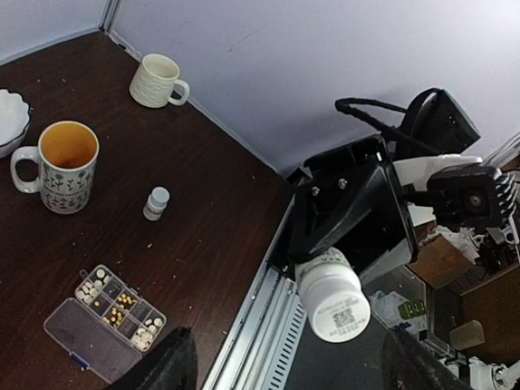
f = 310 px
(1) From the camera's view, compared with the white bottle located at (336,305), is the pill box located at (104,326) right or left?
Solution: Left.
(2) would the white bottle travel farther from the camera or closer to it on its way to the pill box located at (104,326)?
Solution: Farther.
